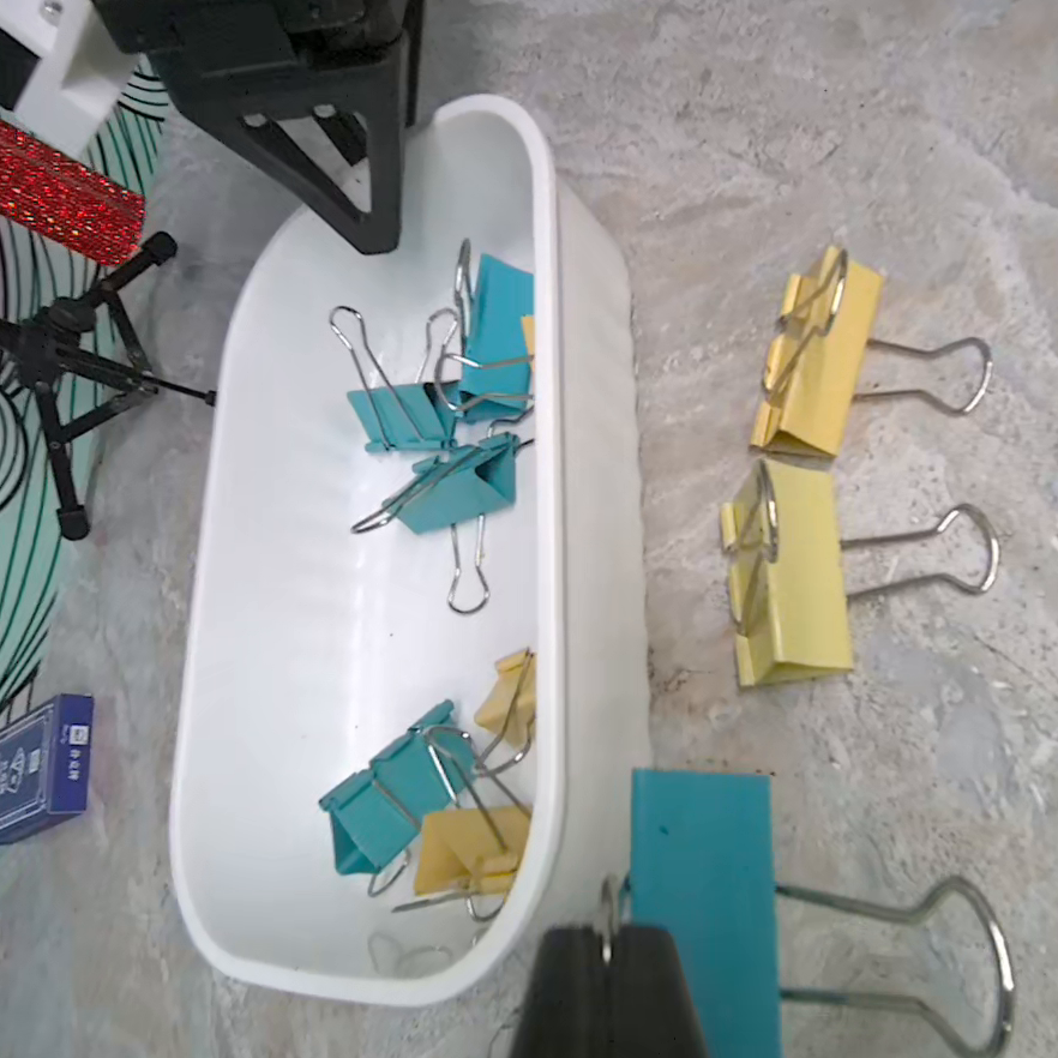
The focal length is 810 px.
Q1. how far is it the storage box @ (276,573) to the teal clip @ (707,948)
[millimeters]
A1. about 238 millimeters

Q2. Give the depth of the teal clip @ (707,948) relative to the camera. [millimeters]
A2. about 120 millimeters

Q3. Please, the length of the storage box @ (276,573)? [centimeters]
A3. about 24.0 centimeters

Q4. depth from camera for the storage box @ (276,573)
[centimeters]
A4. about 30.8 centimeters

